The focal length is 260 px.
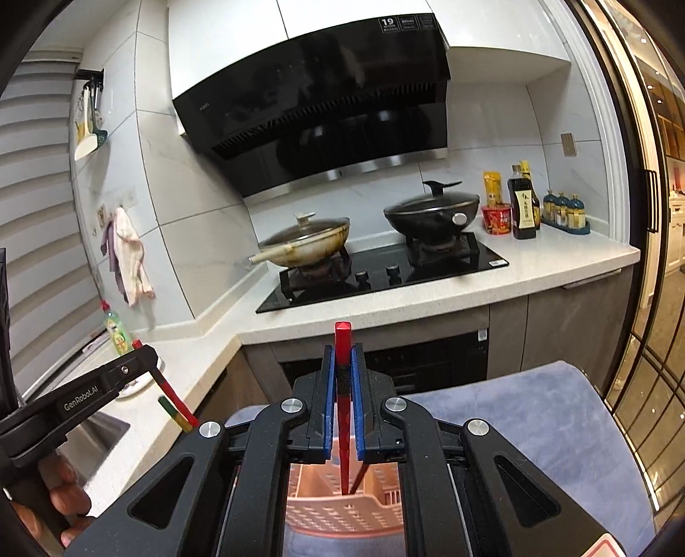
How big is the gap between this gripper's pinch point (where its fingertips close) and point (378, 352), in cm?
57.2

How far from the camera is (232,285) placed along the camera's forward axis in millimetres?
955

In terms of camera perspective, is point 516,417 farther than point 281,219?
No

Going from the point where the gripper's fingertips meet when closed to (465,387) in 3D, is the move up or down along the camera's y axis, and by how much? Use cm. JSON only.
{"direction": "down", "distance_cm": 13.2}

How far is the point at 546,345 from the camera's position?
61.7 centimetres

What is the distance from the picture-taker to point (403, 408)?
73 mm

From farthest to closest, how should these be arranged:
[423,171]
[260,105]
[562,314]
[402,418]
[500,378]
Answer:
1. [423,171]
2. [260,105]
3. [562,314]
4. [500,378]
5. [402,418]

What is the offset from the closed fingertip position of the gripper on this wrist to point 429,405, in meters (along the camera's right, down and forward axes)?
(0.138, 0.154, 0.258)

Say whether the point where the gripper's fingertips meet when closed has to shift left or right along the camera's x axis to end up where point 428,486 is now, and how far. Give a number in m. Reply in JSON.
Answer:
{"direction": "right", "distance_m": 0.017}

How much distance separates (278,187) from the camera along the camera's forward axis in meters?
1.042

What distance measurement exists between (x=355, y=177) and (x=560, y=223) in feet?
2.925

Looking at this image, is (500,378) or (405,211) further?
(405,211)

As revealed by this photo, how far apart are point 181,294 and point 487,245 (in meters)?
1.012

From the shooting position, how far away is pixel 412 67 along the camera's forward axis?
0.570m

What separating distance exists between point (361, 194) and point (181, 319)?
2.780 feet

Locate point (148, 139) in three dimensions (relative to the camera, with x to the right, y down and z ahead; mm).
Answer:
(-596, -454, 548)

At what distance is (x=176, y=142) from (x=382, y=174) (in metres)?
0.820

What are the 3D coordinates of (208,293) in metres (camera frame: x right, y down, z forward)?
(-0.451, 0.017, 0.801)

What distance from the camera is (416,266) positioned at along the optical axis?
79.2cm

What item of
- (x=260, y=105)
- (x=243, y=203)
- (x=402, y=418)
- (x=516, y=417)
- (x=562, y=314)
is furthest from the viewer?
(x=243, y=203)

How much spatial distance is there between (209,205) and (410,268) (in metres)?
0.750

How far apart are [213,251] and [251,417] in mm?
627

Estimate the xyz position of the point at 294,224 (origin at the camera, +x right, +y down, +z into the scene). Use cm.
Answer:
(-22.5, -28.9, 116.3)

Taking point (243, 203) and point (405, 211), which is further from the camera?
point (243, 203)

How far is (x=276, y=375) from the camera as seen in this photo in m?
0.756

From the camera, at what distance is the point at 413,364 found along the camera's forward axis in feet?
2.239

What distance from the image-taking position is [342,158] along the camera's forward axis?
951 mm
